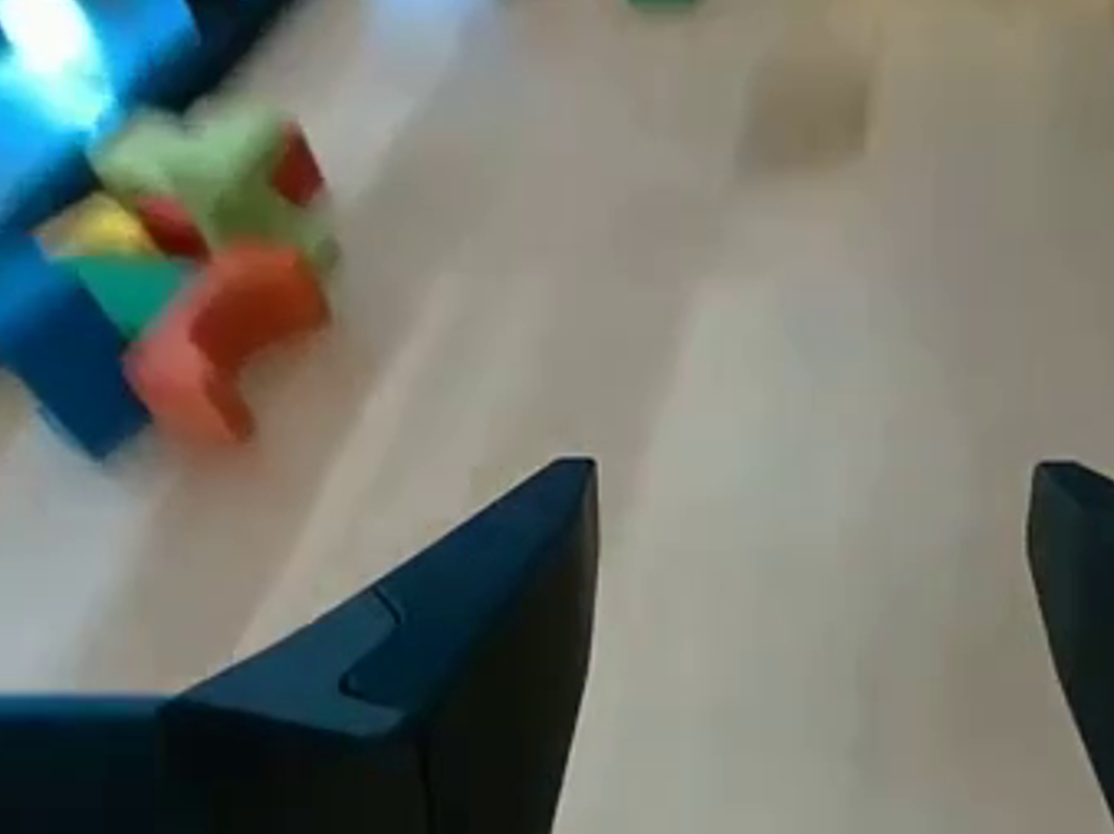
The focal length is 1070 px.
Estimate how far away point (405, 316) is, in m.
0.37
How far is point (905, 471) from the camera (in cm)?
29.9
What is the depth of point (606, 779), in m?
0.25
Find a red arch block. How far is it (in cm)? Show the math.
Pixel: (254, 303)
Opposite edges: (167, 427), (289, 248)
Apparent size = √((289 − 167)² + (427 − 248)²) = 217 px
Physical size ≈ 6.8 cm
Distance from the camera = focal length × physical size / apparent size = 1070 × 6.8 / 217 = 33.5 cm
